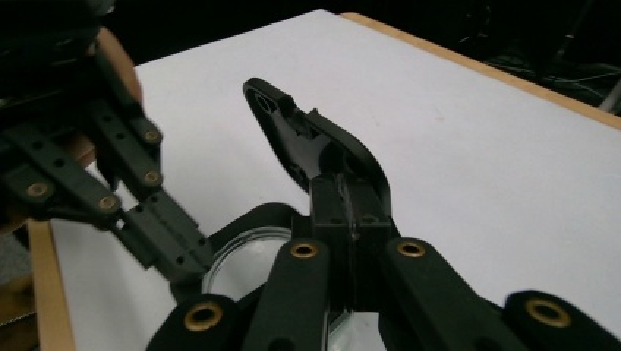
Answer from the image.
When you look at this photo, can you tell me which of the two, point column 308, row 228 or point column 592, row 164, is positioned farther away from the camera that took it?
Answer:
Point column 592, row 164.
How much depth separates point column 573, row 252 from point column 182, row 186? No need to be exact. Say it as you would aloud.
Answer:
Sixty millimetres.
Point column 81, row 60 — depth? No need to be exact. Say it as you would aloud.
Answer:
One hundred thirty-seven millimetres.
What's the length of the vector from point column 573, row 252 to point column 308, row 228? No need to be exact. Say it as you would aloud.
Answer:
Two hundred fifty-one millimetres.
Give the range difference of point column 107, row 236 relative to point column 172, row 212. No need to be exact. Say it as you would aloud.
Answer:
One hundred twenty-one millimetres.
how far apart point column 107, row 236 and point column 182, row 186
No need to be exact. Say it as you would aloud.
Answer:
Seventy-two millimetres.
